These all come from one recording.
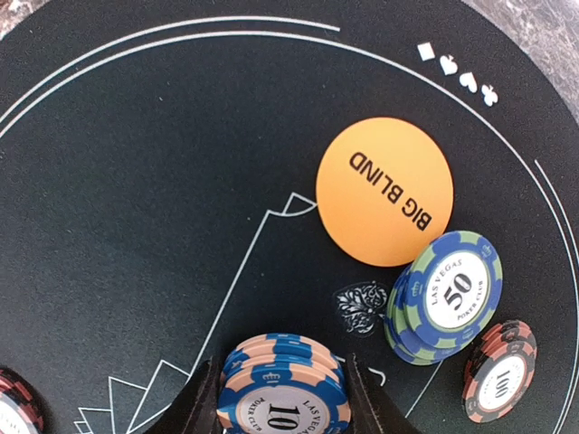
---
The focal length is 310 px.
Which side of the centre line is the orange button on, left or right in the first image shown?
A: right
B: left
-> A: right
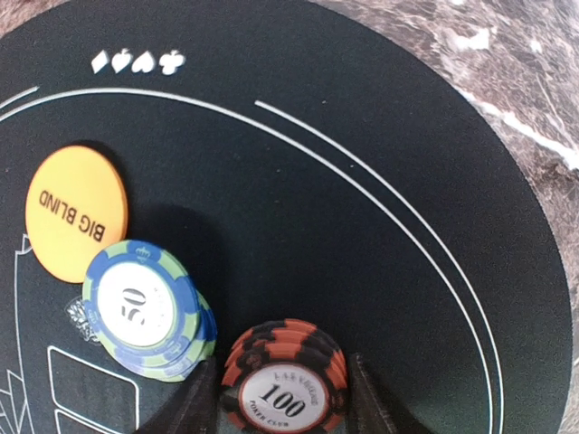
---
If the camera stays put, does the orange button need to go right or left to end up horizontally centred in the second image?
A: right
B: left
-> A: right
